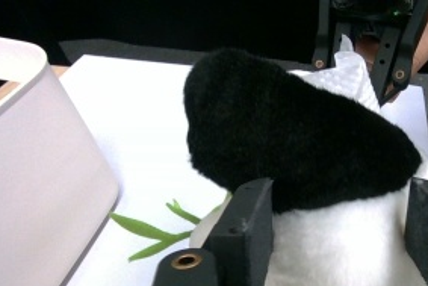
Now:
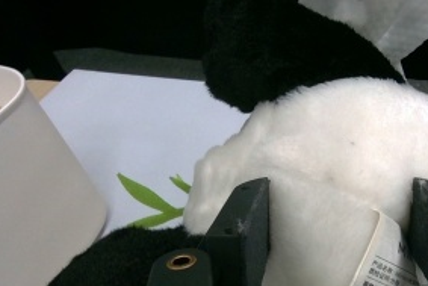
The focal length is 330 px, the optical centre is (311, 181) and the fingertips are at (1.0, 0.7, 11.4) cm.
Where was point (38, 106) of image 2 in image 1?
[58, 81]
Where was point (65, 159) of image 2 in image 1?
[81, 135]
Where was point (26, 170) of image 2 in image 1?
[46, 142]
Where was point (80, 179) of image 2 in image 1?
[95, 155]
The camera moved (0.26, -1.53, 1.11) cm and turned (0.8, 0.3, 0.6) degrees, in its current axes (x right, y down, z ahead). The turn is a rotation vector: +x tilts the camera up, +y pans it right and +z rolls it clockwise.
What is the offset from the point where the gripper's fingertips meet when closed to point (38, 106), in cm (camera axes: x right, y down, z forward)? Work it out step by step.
Match in image 1: (58, 81)
Lens distortion: small
Without the rotation = (58, 81) rotated by (-0.8, -0.3, -0.6) degrees = (55, 88)
Shift in y = 88 − 106 = -18 px
Pixels from centre = 88 − 181 = -93 px
Depth = (focal length × move down − pixels from centre × move ahead) ÷ shift = (330 × (-1.53) − (-93) × 1.11) ÷ (-18) = (-504.9 − (-103.23)) ÷ (-18) = -401.67 ÷ (-18) = 22.3 cm
Right of the camera ≈ -18.7 cm
Down from the camera ≈ -5.1 cm
From the fingertips = (right, down, depth) − fingertips = (-18.7, -5.1, 22.3) − (1.0, 0.7, 11.4) = (-19.7, -5.8, 10.9) cm
Is that point where the fingertips would close? no
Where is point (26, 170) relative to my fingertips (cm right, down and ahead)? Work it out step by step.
Match in image 1: (46, 142)
Lens distortion: small
Without the rotation = (46, 142) rotated by (-0.8, -0.3, -0.6) degrees = (43, 149)
Shift in y = 149 − 170 = -21 px
Pixels from centre = 149 − 181 = -32 px
Depth = (focal length × move down − pixels from centre × move ahead) ÷ shift = (330 × (-1.53) − (-32) × 1.11) ÷ (-21) = (-504.9 − (-35.52)) ÷ (-21) = -469.38 ÷ (-21) = 22.4 cm
Right of the camera ≈ -19.6 cm
Down from the camera ≈ -0.8 cm
From the fingertips = (right, down, depth) − fingertips = (-19.6, -0.8, 22.4) − (1.0, 0.7, 11.4) = (-20.6, -1.5, 11.0) cm
Is that point where the fingertips would close? no
